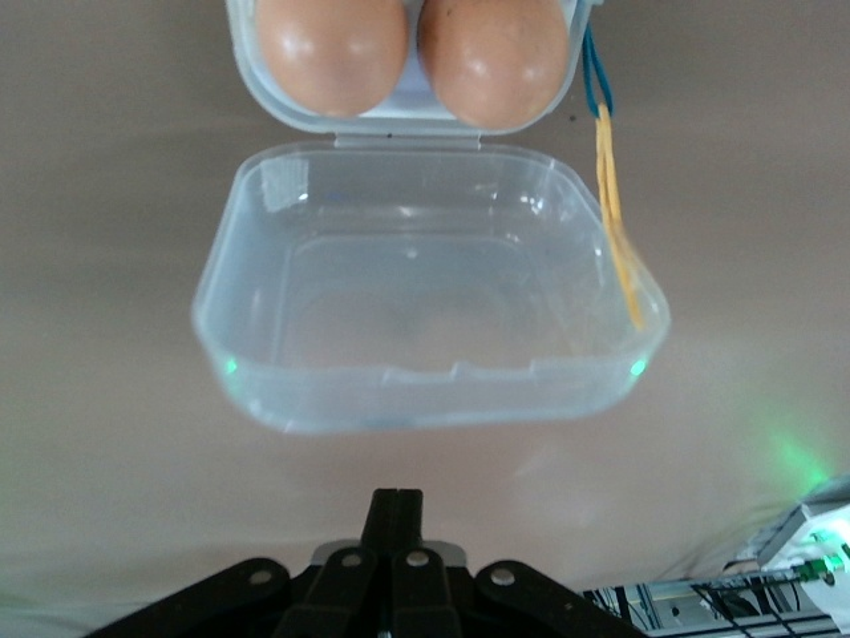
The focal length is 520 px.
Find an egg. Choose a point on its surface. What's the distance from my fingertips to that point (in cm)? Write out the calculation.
Where the fingertips would meet: pixel (396, 519), depth ≈ 16.4 cm
Egg: pixel (335, 53), depth ≈ 13.5 cm
Forward = object depth - fingertip depth = 13.5 - 16.4 = -2.9 cm
Right of the fingertips ≈ -1.4 cm
Down from the fingertips ≈ -13.4 cm
Straight-line distance = √(forward² + right² + down²) = √((-2.9)² + (-1.4)² + (-13.4)²) = 13.8 cm
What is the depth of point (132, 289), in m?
0.237
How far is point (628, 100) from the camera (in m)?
0.205
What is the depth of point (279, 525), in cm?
44.1
